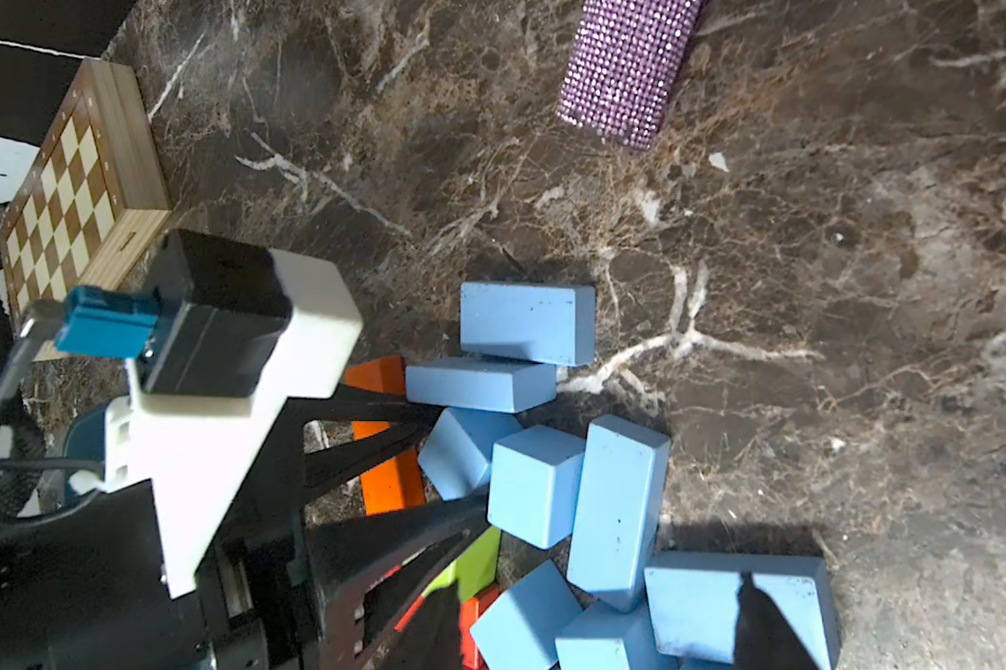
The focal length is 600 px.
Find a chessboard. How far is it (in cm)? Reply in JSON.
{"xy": [86, 213], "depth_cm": 43.7}
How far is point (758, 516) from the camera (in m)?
0.21
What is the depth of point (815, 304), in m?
0.20
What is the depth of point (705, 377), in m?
0.22
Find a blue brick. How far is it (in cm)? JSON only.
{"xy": [627, 455], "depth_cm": 22.0}
